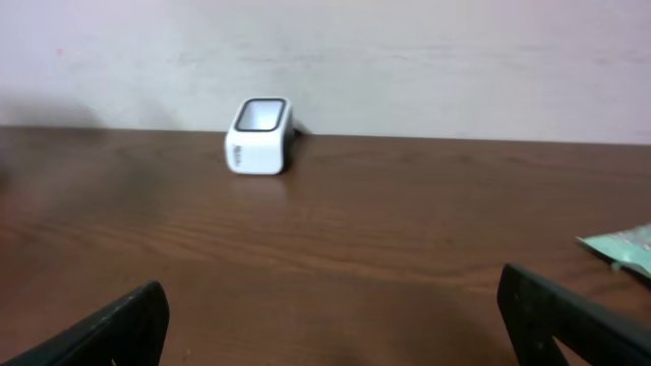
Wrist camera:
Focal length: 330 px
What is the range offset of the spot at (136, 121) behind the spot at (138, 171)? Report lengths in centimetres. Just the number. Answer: 17.2
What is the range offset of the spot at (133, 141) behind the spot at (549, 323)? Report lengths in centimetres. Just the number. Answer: 58.6
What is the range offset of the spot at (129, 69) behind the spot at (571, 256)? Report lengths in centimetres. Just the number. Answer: 32.7
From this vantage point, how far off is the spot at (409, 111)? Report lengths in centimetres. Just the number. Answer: 57.9
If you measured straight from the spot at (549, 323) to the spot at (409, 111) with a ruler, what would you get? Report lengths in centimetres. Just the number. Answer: 53.8
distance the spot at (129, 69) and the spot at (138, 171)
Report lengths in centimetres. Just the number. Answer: 25.0
